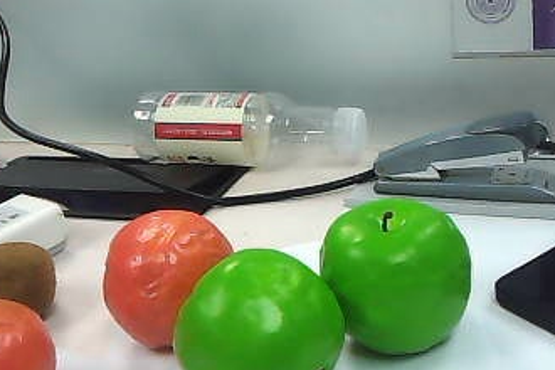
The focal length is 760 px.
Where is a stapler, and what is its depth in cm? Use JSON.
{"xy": [475, 160], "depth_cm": 54.1}
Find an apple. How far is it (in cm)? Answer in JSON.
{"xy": [392, 254], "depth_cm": 37.3}
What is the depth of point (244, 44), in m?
0.674
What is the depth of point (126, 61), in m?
0.728
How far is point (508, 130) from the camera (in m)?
0.523
